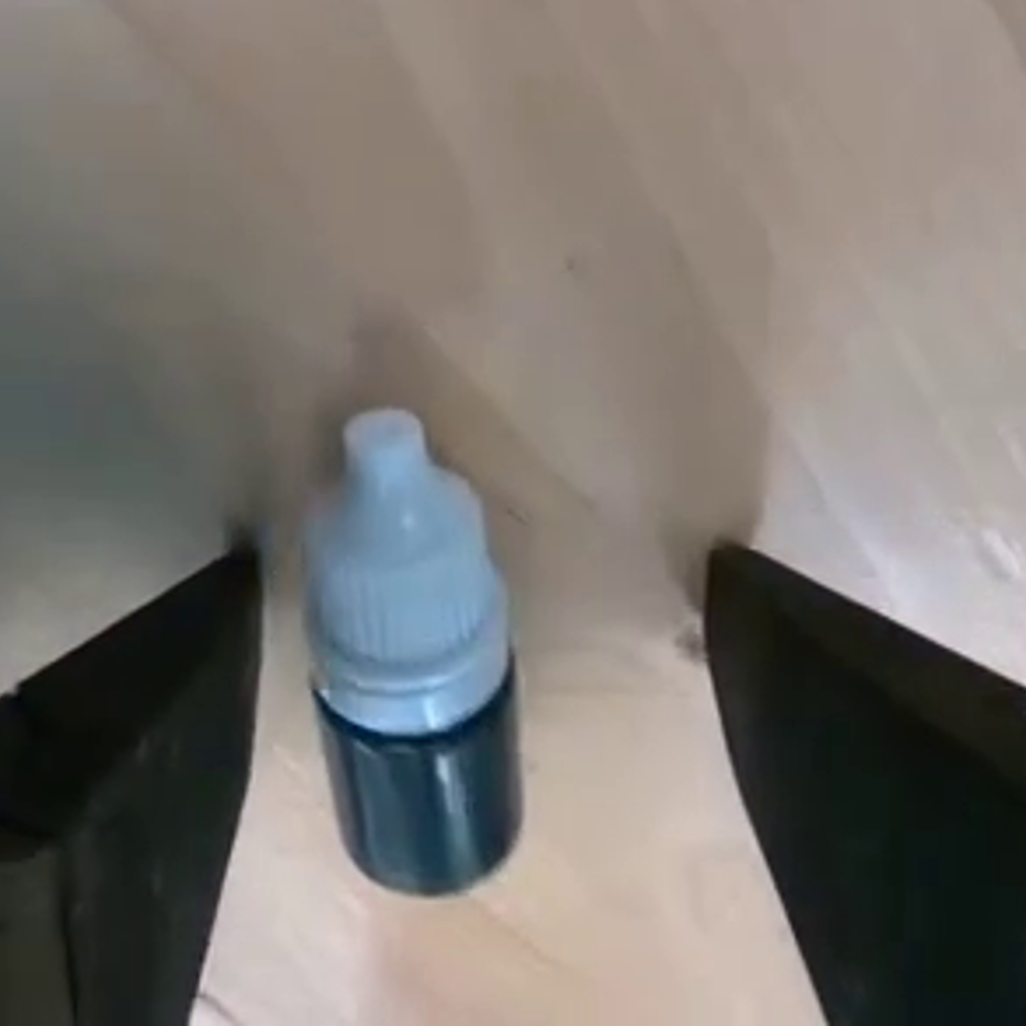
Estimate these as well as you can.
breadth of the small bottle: 1.6 cm
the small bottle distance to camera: 8.6 cm
